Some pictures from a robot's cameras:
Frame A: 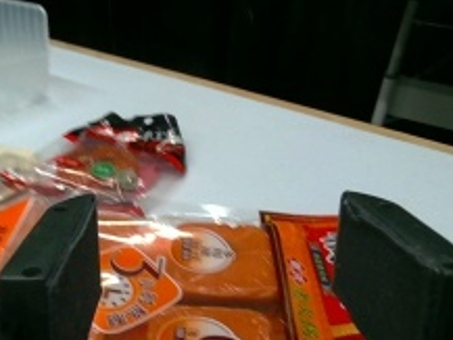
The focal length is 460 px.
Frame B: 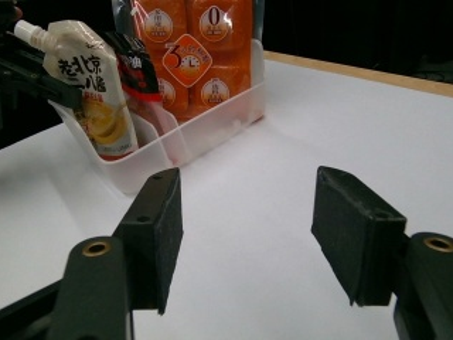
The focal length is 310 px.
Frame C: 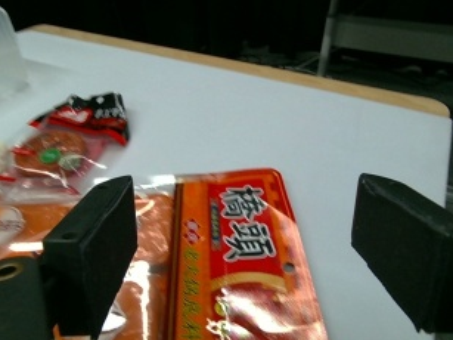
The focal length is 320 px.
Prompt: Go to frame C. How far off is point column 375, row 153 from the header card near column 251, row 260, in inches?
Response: 6.9 in

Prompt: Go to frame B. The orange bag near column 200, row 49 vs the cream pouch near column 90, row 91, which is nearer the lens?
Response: the cream pouch

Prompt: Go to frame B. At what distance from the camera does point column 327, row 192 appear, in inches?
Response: 3.6 in

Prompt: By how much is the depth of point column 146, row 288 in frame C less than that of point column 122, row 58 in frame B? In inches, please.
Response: 4.7 in

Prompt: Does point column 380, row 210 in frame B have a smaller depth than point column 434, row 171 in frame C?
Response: yes

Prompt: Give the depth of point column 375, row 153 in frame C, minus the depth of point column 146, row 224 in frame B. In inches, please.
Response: 9.3 in

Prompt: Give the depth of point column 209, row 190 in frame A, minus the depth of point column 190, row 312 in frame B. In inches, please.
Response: 5.5 in

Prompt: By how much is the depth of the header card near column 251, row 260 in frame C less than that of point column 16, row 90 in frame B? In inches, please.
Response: 4.2 in

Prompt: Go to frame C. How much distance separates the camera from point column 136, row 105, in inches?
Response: 15.1 in

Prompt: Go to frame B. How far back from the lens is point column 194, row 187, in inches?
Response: 12.6 in

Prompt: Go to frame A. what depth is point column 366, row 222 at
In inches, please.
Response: 3.5 in

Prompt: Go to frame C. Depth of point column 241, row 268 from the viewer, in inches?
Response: 8.0 in

